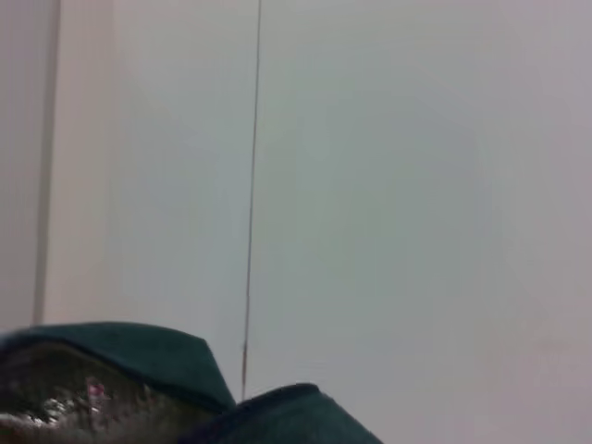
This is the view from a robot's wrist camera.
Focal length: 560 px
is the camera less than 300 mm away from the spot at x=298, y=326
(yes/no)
no
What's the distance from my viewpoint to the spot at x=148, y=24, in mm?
770 mm
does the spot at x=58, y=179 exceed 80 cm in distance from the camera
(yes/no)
yes
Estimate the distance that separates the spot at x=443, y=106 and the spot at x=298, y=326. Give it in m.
0.244 m
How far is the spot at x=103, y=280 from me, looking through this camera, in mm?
894 mm
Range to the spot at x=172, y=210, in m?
0.717 m
